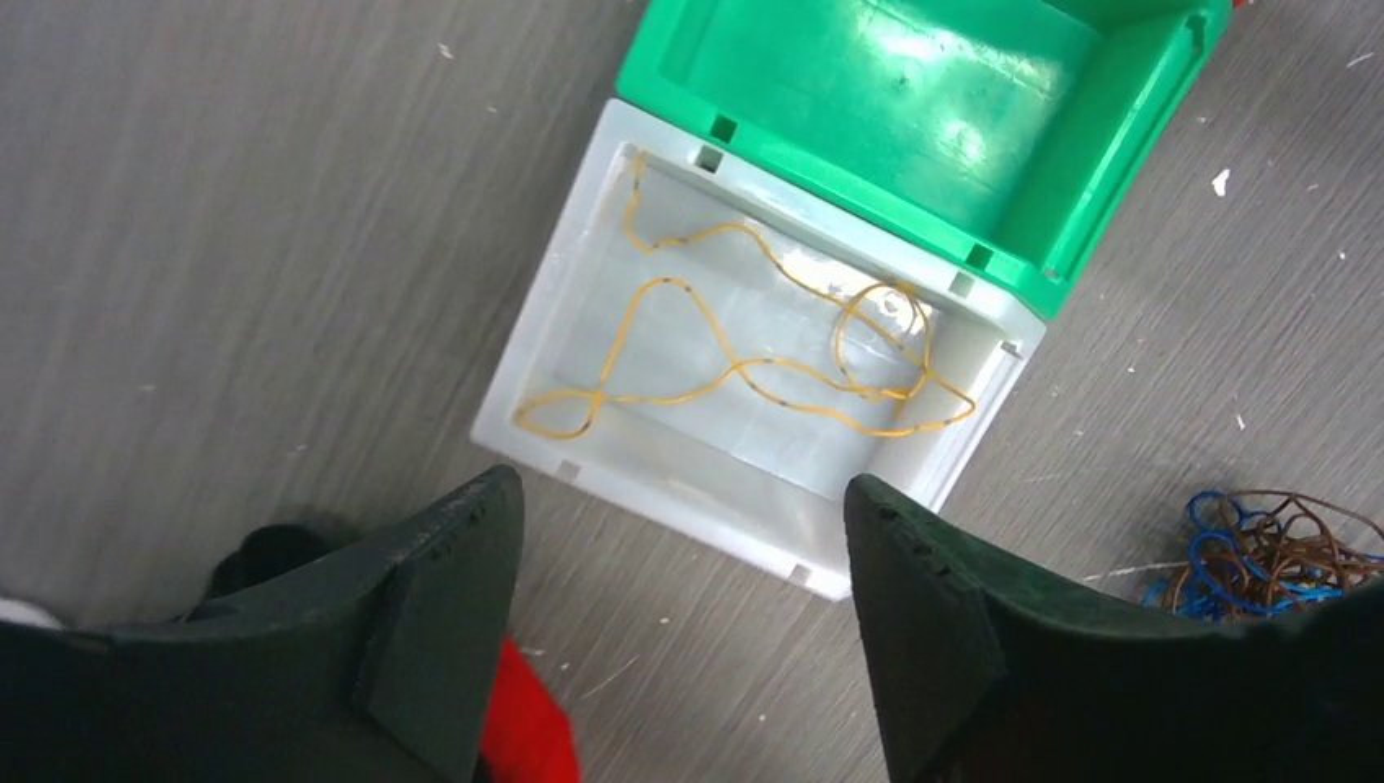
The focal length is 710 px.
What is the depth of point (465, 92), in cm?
28.3
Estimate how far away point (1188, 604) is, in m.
0.328
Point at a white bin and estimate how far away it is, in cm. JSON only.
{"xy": [733, 465], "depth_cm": 31.6}
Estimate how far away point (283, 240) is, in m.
0.298
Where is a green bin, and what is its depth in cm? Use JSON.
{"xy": [963, 115], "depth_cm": 28.2}
